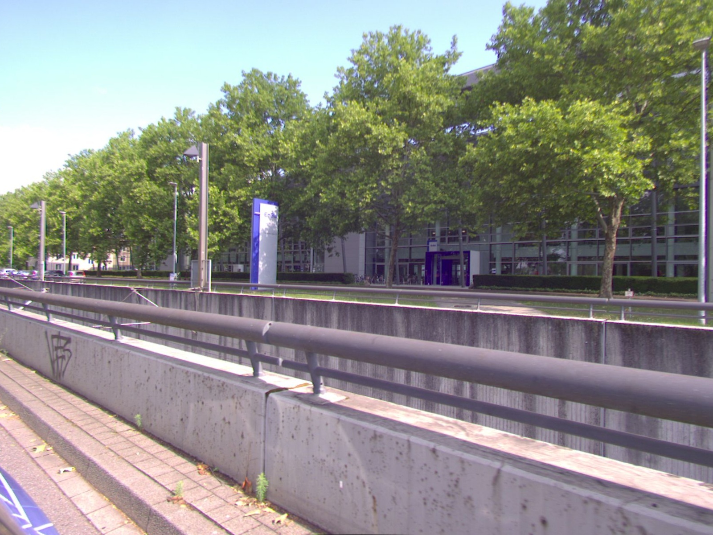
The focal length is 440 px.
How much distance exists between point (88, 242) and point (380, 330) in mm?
55330

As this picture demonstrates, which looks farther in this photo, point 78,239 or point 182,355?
point 78,239

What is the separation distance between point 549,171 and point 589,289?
14.1m

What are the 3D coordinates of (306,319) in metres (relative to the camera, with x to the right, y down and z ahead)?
(-1.56, 1.60, 13.97)

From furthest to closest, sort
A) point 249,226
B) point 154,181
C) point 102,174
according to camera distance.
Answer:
point 102,174 > point 154,181 > point 249,226

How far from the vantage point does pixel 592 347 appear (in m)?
8.48

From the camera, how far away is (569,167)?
54.9 feet

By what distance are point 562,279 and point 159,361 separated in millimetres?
25333

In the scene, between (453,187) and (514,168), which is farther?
(453,187)

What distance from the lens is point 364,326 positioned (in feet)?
40.5

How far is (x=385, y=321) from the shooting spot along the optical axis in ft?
39.0

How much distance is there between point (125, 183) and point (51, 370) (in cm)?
4432

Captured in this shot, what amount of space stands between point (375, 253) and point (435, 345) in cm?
4732

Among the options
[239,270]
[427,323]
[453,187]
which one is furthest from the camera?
[239,270]

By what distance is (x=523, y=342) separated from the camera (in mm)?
9400

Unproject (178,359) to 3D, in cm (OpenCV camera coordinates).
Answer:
(-765, 386, 1926)

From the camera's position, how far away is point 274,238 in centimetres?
2874

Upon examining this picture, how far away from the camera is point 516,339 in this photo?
9491 millimetres

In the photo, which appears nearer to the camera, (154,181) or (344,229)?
(344,229)

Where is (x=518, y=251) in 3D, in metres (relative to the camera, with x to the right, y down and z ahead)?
(18.73, -1.78, 51.37)

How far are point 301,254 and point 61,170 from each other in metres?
36.3

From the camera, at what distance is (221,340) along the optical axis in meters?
17.1

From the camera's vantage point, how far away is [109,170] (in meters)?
54.7
